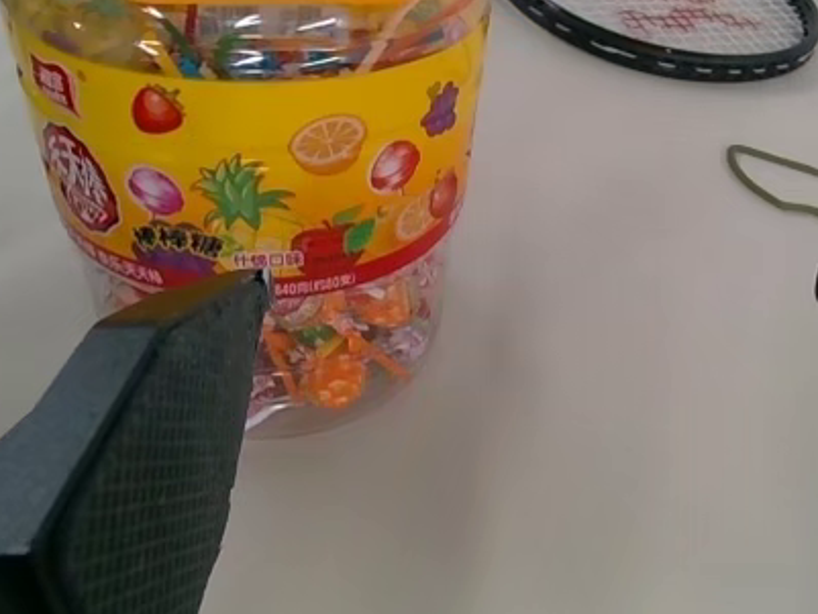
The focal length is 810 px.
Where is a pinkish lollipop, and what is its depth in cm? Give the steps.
Position in the image: (160, 194)
Opposite edges: (133, 170), (176, 213)
Size in the image = √((176 − 133)² + (213 − 170)²) = 61 px
True size ≈ 1.7 cm
Distance = focal length × true size ÷ size in the image = 810 × 1.7 ÷ 61 = 22.6 cm
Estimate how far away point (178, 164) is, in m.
0.23
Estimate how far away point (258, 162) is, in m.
0.23
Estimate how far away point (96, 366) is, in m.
0.07
